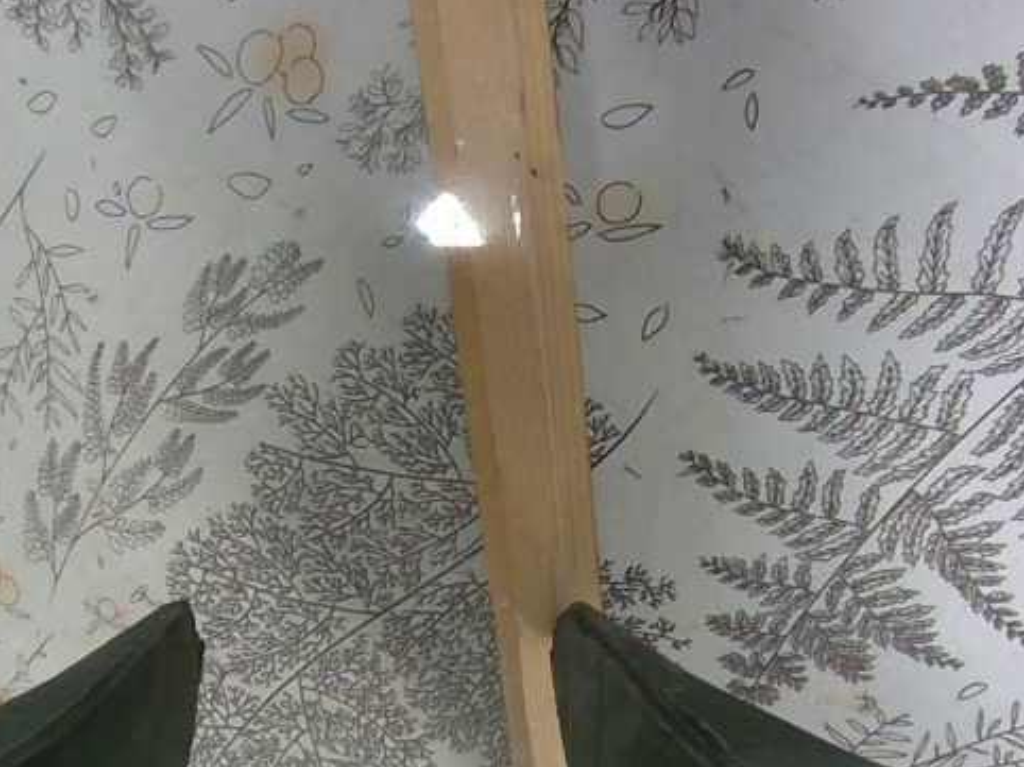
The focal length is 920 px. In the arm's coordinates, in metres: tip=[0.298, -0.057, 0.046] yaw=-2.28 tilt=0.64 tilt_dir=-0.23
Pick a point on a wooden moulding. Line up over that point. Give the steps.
Wooden moulding: at (485, 117)
Spot straight below the gripper: (445, 539)
Gap right in the image: about 0.007 m
Gap up in the image: about 0.080 m
Image right, in the arm's axes = (cos(yaw), sin(yaw)) = (cos(-2.28), sin(-2.28)) = (-0.651, -0.759)
Image up, in the arm's axes = (-sin(yaw), cos(yaw)) = (0.759, -0.651)
Move = gap right * image right + gap up * image up = 0.007 * (-0.651, -0.759) + 0.080 * (0.759, -0.651) = (0.056, -0.057) m
Target = tip + move = (0.298, -0.057) + (0.056, -0.057) = (0.354, -0.114) m
Length of the move = sqrt(0.056^2 + (-0.057)^2) = 0.080 m
Lined up to begin with (within 0.02 m)? 0.080 >= 0.02, so no
